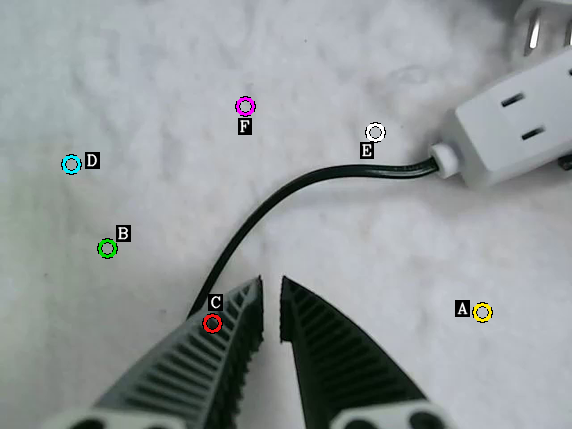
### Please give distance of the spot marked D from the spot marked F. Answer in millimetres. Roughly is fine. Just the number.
73

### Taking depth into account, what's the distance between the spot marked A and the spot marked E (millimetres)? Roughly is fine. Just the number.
71

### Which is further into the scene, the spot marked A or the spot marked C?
spot marked A

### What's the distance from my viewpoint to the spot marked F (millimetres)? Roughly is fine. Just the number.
156

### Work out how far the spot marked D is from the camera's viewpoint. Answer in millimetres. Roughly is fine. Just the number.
161

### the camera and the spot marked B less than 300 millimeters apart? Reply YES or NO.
YES

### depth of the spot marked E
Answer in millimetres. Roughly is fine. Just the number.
147

